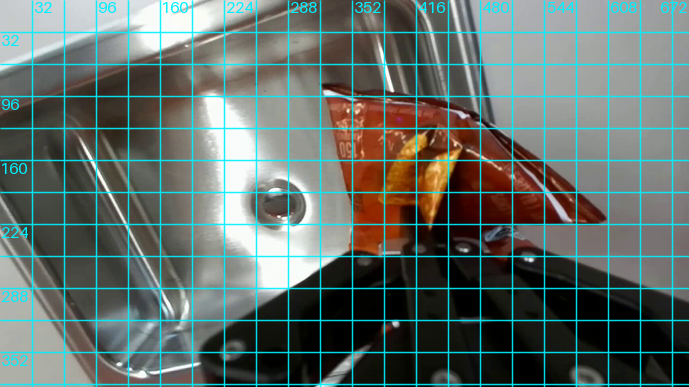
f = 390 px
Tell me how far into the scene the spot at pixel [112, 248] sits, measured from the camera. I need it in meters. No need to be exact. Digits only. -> 0.43
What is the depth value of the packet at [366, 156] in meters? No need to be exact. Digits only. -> 0.16
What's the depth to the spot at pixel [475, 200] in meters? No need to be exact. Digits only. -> 0.15
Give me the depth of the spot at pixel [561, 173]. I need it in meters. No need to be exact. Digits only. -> 0.31
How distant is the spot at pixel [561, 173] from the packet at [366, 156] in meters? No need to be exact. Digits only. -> 0.22
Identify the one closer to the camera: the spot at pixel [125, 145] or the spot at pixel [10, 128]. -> spot at pixel [10, 128]
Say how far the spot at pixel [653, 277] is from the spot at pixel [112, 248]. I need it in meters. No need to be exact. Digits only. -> 0.52
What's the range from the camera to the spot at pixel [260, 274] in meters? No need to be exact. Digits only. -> 0.41
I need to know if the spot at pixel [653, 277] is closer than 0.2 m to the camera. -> nope
